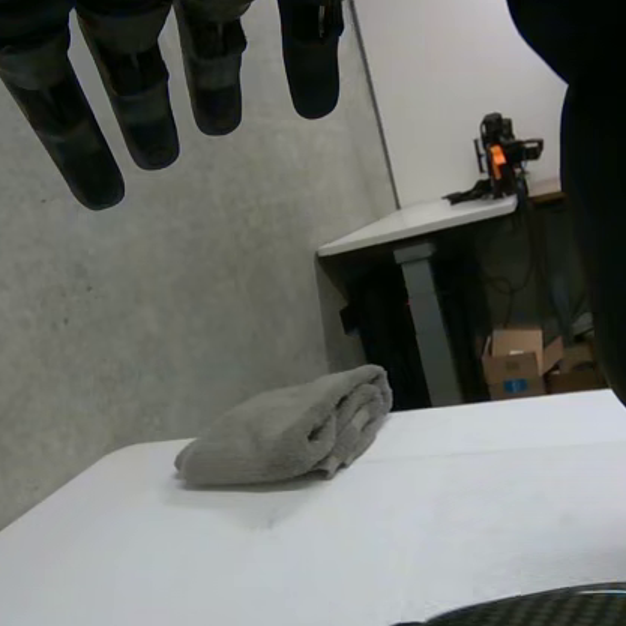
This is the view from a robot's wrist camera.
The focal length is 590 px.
* **the grey towel near x=291, y=427 length (cm):** 26
* **the grey towel near x=291, y=427 z-depth (cm):** 60
